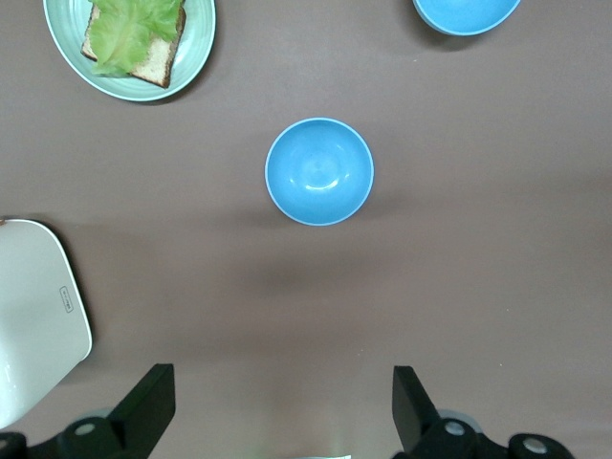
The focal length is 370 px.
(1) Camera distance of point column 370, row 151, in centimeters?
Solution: 50.2 cm
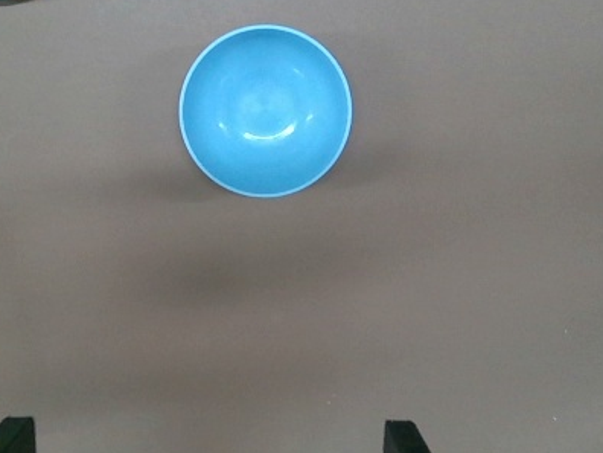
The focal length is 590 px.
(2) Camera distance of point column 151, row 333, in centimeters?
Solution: 55.5 cm
